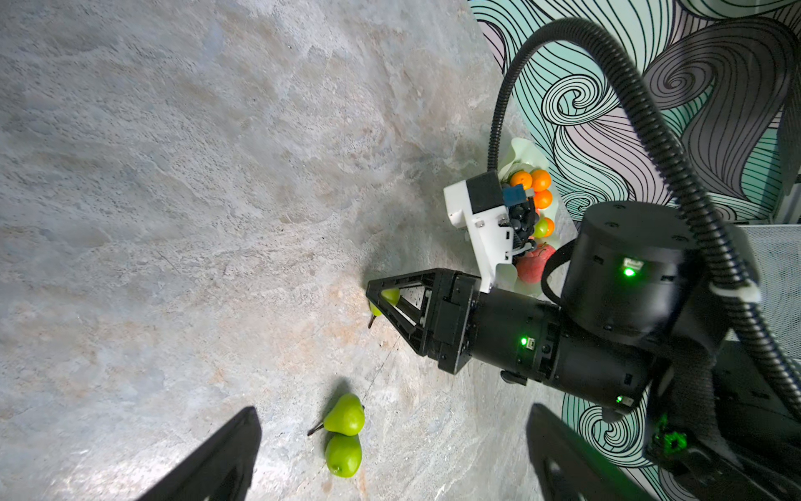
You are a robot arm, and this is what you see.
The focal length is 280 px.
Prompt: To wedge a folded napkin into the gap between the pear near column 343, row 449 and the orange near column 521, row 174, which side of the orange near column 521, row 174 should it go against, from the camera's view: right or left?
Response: left

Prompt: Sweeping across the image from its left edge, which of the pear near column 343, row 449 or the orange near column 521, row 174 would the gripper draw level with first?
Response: the pear

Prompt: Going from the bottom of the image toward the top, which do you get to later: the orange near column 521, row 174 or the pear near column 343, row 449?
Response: the orange

